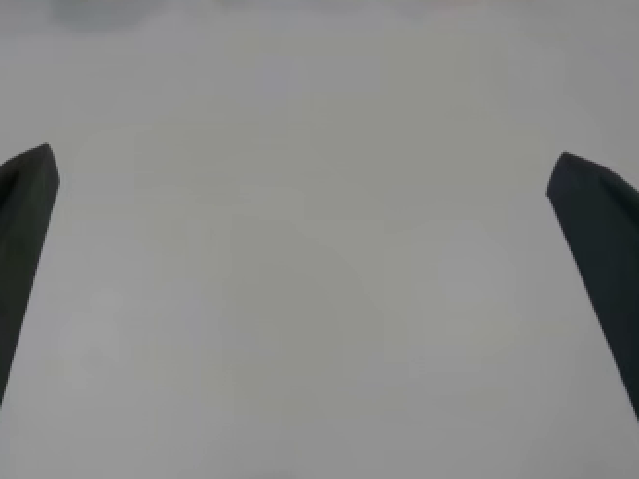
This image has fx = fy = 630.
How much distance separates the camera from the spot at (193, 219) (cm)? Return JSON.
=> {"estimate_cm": 30.8}
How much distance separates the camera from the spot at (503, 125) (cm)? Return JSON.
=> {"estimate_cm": 37.4}
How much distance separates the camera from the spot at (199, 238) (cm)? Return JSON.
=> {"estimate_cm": 29.9}
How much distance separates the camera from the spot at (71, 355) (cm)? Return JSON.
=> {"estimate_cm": 25.2}
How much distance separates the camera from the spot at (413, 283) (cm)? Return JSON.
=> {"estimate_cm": 28.9}
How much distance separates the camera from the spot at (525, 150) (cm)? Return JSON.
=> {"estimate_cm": 35.7}
